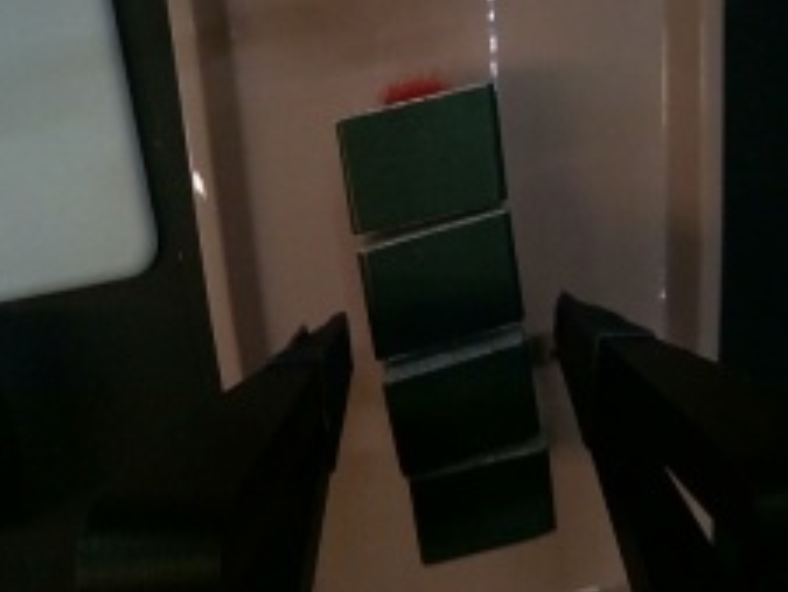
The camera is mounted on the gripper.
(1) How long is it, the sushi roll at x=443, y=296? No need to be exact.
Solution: 4 centimeters, roughly.
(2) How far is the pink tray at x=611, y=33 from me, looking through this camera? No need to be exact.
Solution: Close to 17 centimeters.
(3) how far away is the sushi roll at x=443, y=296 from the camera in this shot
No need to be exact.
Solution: Around 14 centimeters.
